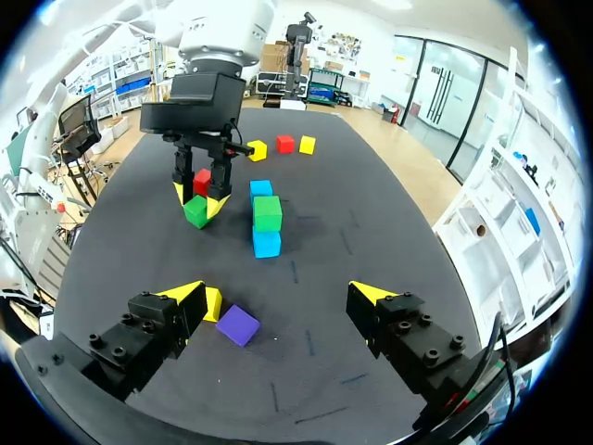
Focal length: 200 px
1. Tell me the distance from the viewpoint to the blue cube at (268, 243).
approximately 22.4 centimeters
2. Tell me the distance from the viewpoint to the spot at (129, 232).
approximately 23.3 centimeters
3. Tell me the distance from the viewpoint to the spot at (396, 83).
approximately 320.7 centimeters
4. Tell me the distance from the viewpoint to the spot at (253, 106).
approximately 287.9 centimeters
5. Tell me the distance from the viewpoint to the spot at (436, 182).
approximately 201.3 centimeters
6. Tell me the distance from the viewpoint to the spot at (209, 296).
approximately 16.8 centimeters
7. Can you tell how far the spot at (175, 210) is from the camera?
approximately 27.4 centimeters
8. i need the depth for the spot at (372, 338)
approximately 6.8 centimeters
